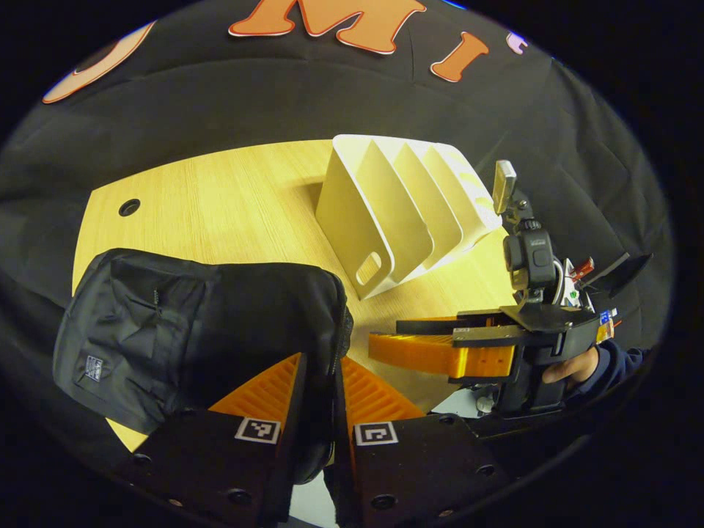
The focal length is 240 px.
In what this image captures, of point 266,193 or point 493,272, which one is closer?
point 266,193

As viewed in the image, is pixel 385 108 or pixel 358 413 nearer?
pixel 358 413

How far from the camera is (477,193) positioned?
1.486 ft

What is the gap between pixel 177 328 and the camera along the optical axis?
22.1 cm

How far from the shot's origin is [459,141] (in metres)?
0.81

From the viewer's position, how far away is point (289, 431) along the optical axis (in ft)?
0.20

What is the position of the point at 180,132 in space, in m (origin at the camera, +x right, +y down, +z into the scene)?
(-0.385, -0.362, 0.355)

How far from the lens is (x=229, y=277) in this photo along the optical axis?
279 mm

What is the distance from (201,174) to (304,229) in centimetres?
32.0

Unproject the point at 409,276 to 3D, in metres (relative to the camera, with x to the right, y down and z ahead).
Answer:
(0.116, 0.027, 0.460)

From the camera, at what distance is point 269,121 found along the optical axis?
0.47 metres

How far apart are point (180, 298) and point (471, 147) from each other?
120.3 centimetres

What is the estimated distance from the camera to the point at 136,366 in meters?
0.17

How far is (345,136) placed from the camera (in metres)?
0.34

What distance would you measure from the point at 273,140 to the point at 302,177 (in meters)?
0.19

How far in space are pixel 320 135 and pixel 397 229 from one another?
0.46 metres

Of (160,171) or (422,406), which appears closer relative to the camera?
(422,406)

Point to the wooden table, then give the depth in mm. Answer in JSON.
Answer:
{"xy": [234, 213], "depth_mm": 418}
